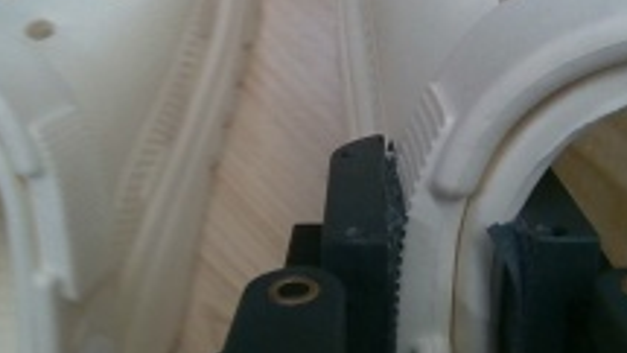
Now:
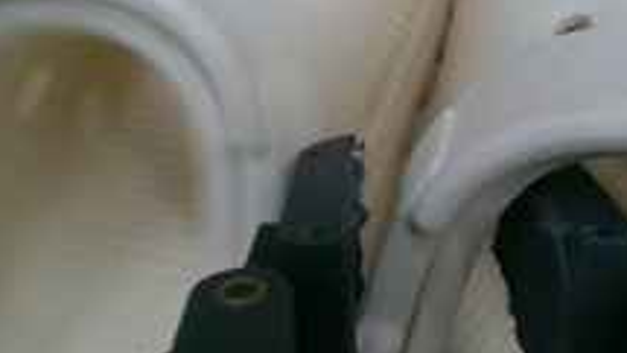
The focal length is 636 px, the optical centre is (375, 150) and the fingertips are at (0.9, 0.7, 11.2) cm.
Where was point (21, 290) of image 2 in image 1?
out of view
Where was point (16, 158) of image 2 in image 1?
out of view
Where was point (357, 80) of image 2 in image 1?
[144, 106]
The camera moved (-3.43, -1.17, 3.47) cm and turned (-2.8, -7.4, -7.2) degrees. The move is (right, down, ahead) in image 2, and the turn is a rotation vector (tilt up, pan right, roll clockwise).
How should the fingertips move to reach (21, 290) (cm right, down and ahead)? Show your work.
In image 1: out of view, so can't triangulate
Depth ≈ 17.7 cm
Right of the camera = (x - centre x) × depth / focal length = (21 - 375) × 17.7 / 636 = -9.9 cm
Down from the camera = (y - centre y) × depth / focal length = (290 - 150) × 17.7 / 636 = 3.9 cm
Offset = (right, down, depth) - fingertips = (-9.9, 3.9, 17.7) - (0.9, 0.7, 11.2) = (-10.8, 3.2, 6.5) cm
Between the fingers? no
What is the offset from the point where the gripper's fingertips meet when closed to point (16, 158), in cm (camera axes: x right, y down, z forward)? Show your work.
In image 1: out of view, so can't triangulate
Depth ≈ 16.6 cm
Right of the camera = (x - centre x) × depth / focal length = (16 - 375) × 16.6 / 636 = -9.4 cm
Down from the camera = (y - centre y) × depth / focal length = (158 - 150) × 16.6 / 636 = 0.2 cm
Offset = (right, down, depth) - fingertips = (-9.4, 0.2, 16.6) - (0.9, 0.7, 11.2) = (-10.3, -0.5, 5.4) cm
Between the fingers? no
